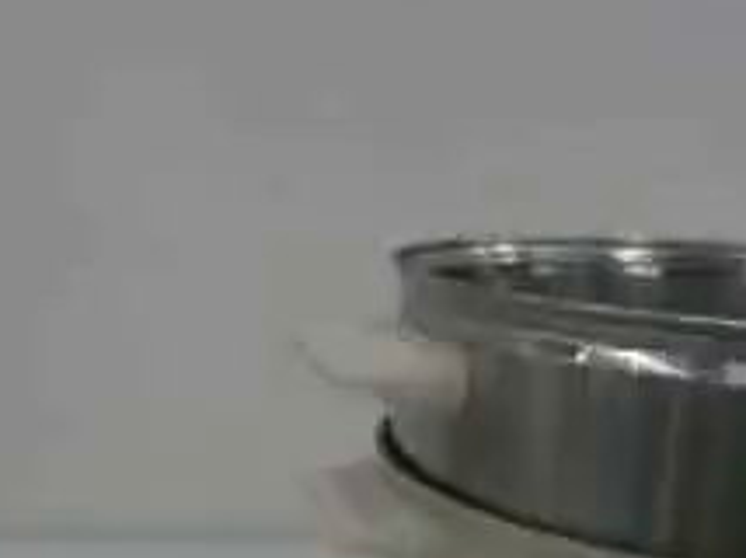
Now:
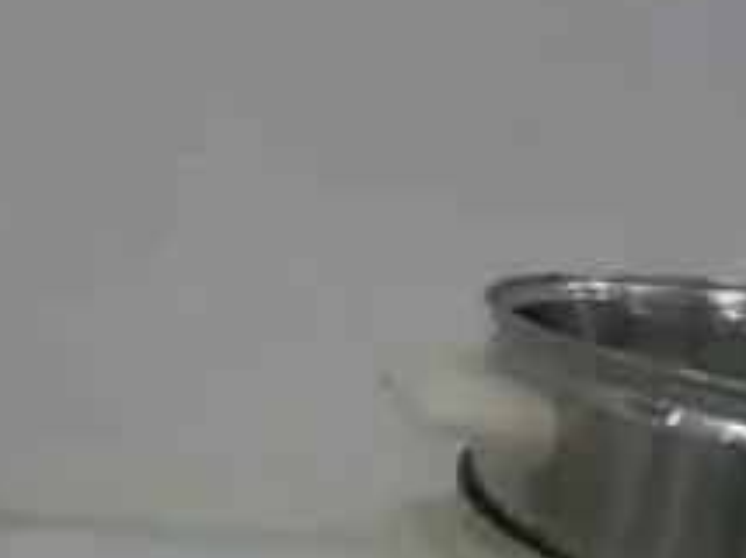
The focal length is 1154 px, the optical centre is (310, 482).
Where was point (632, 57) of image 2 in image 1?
[530, 28]
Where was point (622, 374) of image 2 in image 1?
[526, 315]
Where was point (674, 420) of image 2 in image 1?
[581, 357]
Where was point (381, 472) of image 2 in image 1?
[314, 455]
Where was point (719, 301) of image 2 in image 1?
[624, 258]
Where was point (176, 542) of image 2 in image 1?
[113, 538]
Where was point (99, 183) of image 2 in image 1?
[11, 182]
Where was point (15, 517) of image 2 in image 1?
out of view
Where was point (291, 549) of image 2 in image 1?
[229, 537]
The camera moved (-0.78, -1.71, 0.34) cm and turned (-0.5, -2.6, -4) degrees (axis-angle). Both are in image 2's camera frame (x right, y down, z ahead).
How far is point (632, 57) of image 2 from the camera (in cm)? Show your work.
Same point in image 1: (530, 28)
Lens distortion: small
Corrected for the turn = (530, 28) rotated by (0.5, 2.6, 4) degrees = (618, 30)
Shift in y = 30 − 57 = -27 px
Pixels from centre = 30 − 482 = -452 px
Depth = (focal length × move down − pixels from centre × move ahead) / shift = (1154 × (-1.71) − (-452) × 0.34) / (-27) = (-1973.34 − (-153.68)) / (-27) = -1819.66 / (-27) = 67.4 cm
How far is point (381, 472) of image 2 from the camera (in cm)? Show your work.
Same point in image 1: (314, 455)
Lens distortion: small
Corrected for the turn = (314, 455) rotated by (0.5, 2.6, 4) degrees = (369, 447)
Shift in y = 447 − 472 = -25 px
Pixels from centre = 447 − 482 = -35 px
Depth = (focal length × move down − pixels from centre × move ahead) / shift = (1154 × (-1.71) − (-35) × 0.34) / (-25) = (-1973.34 − (-11.9)) / (-25) = -1961.44 / (-25) = 78.5 cm
